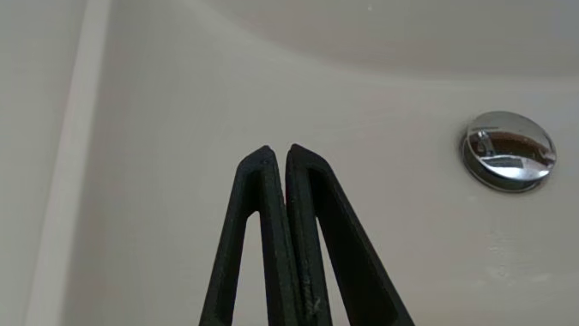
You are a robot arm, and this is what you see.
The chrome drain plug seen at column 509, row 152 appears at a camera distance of 447 mm.
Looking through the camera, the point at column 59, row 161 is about 247 mm away.
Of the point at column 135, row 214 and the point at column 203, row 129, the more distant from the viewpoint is the point at column 203, row 129.
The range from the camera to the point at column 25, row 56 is 378 mm.
